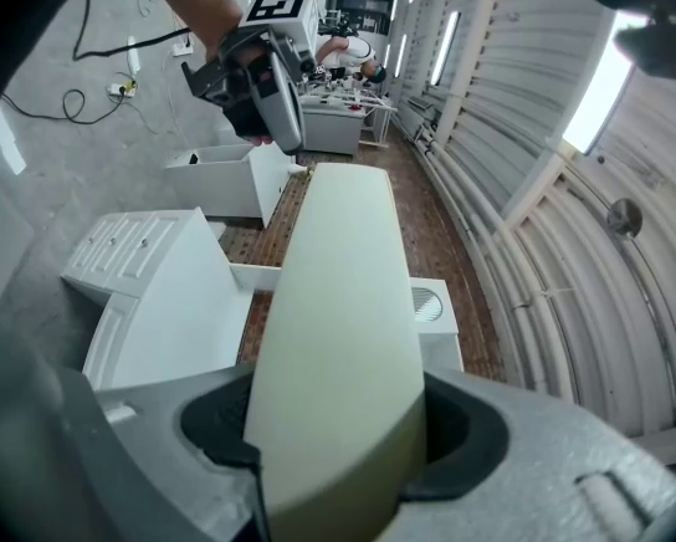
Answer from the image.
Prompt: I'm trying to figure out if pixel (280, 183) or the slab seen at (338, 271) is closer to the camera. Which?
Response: The slab seen at (338, 271)

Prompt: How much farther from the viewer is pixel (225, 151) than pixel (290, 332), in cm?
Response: About 115.4 cm

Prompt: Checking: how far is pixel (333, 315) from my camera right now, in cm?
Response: About 8.9 cm

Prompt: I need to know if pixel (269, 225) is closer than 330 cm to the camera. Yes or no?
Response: Yes

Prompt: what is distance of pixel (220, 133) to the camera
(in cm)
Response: About 148.3 cm

